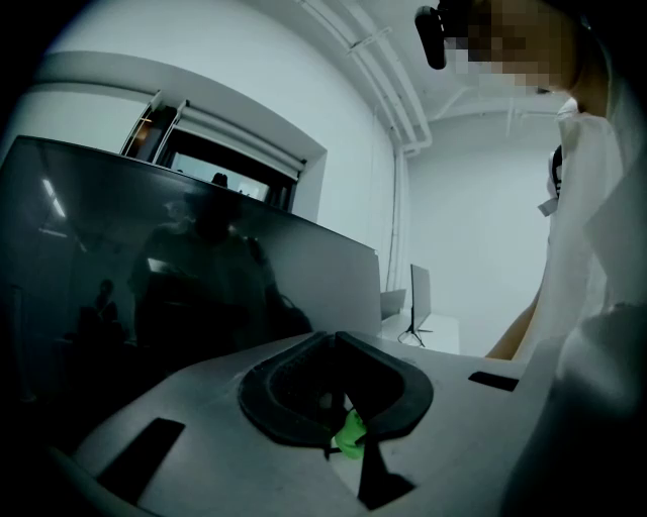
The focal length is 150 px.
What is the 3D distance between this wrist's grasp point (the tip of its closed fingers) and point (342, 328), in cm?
13.8

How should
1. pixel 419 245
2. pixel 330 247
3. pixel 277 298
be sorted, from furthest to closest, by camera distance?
pixel 419 245 > pixel 330 247 > pixel 277 298

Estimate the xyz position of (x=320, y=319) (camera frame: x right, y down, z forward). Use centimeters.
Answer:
(-0.9, 8.4, 19.7)

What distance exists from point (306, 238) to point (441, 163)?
2289 mm

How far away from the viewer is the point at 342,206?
2.824 ft

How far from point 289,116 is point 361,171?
0.633m

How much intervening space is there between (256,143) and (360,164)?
716mm

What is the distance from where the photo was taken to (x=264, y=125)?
1.841 ft

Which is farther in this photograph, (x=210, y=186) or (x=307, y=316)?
(x=307, y=316)

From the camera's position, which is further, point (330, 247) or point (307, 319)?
point (330, 247)

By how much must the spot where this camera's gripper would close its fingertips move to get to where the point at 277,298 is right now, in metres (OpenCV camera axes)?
(-0.060, -0.011, 0.041)

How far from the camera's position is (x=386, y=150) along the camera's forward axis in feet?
4.654

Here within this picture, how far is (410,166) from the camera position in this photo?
175.1cm

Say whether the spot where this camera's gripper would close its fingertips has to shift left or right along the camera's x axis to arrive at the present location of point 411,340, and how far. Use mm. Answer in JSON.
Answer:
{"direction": "right", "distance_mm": 523}

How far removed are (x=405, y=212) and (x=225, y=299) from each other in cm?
184.7

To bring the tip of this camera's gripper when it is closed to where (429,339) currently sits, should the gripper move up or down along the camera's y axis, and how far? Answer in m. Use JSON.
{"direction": "down", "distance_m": 0.496}

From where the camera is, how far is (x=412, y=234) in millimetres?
1695

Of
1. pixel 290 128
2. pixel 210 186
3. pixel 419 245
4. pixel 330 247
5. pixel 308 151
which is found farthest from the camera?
pixel 419 245

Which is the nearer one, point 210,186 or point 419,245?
point 210,186

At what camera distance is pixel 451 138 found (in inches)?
54.69

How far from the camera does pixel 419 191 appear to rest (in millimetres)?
1675

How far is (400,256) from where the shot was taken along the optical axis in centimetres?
151.2

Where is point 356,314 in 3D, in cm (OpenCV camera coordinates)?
(5.3, 10.7, 27.1)

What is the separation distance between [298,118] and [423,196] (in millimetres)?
1693

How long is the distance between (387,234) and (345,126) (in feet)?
3.337

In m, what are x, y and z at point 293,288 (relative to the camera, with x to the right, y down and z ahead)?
(-0.038, 0.035, 0.168)

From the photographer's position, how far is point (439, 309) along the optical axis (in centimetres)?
142.4
